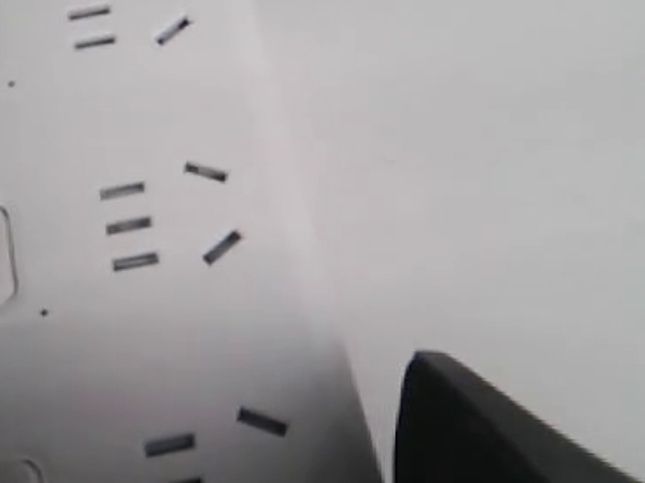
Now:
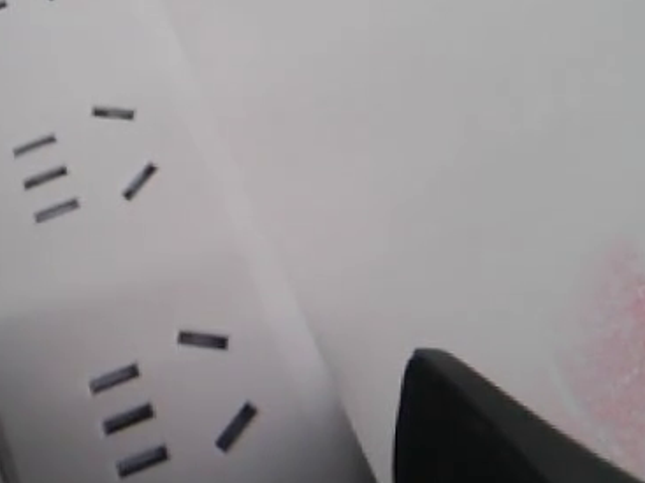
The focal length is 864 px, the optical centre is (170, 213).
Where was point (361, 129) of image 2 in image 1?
hidden
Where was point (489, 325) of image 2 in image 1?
out of view
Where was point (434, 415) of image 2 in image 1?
on the gripper
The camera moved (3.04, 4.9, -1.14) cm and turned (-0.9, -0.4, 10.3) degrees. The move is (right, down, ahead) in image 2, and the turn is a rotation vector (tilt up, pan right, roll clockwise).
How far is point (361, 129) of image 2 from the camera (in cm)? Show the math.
In image 1: hidden, so can't triangulate
Estimated depth ≈ 16.6 cm
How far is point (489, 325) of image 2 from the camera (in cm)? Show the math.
In image 1: out of view, so can't triangulate
Estimated depth ≈ 15.2 cm
